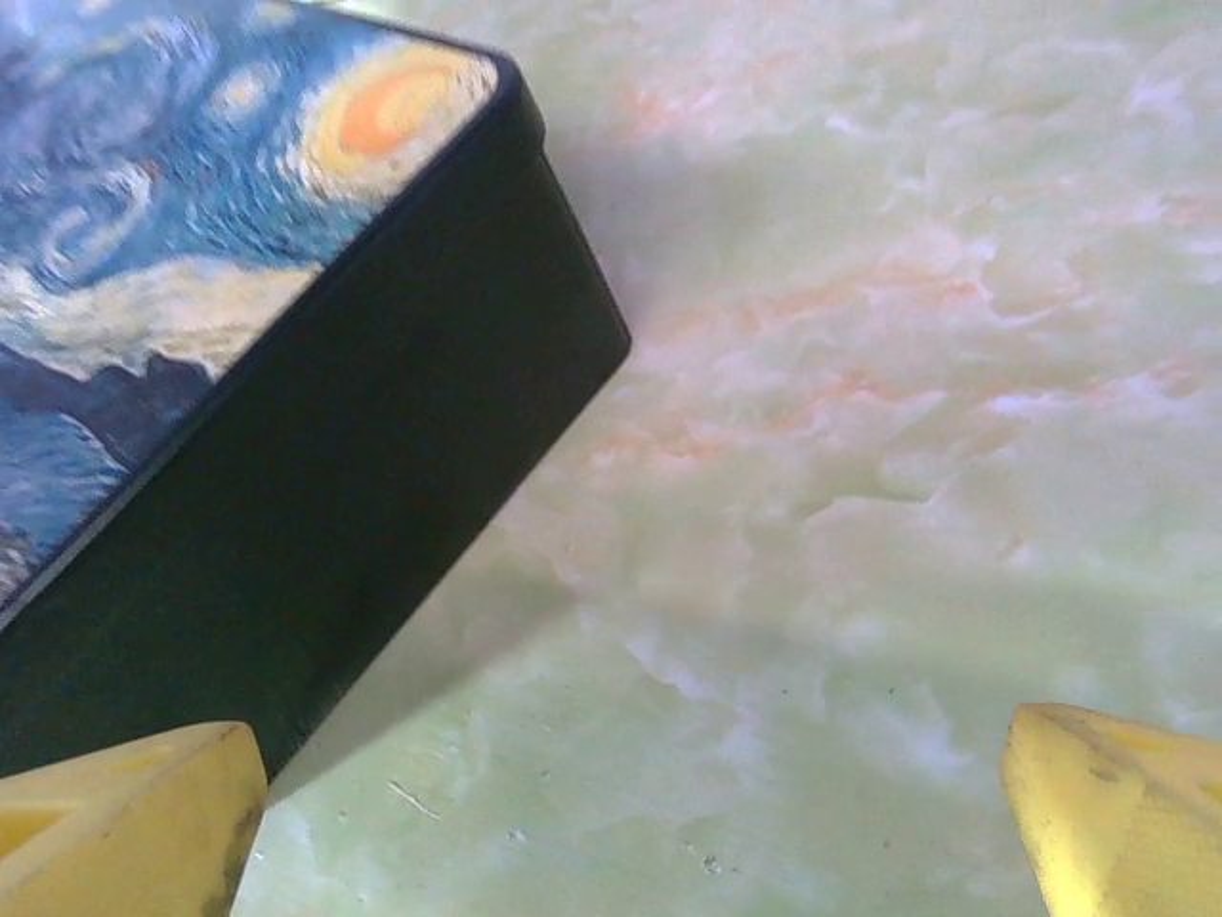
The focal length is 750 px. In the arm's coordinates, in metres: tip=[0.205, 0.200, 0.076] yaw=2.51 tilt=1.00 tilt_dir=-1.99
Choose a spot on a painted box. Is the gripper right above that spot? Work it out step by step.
Painted box: at (308, 310)
Where the gripper would land: (736, 803)
Gap right in the image ~ -0.051 m
Gap up in the image ~ 0.073 m
Image right, in the arm's axes = (cos(yaw), sin(yaw)) = (cos(2.51), sin(2.51)) = (-0.807, 0.590)
Image up, in the arm's axes = (-sin(yaw), cos(yaw)) = (-0.590, -0.807)
Move = gap right * image right + gap up * image up = -0.051 * (-0.807, 0.590) + 0.073 * (-0.590, -0.807) = (-0.002, -0.089) m
Goal = tip + move = (0.205, 0.200) + (-0.002, -0.089) = (0.203, 0.111) m
Distance to move = sqrt((-0.002)**2 + (-0.089)**2) = 0.089 m
Lined up (within 0.02 m)? 0.089 >= 0.02, so no
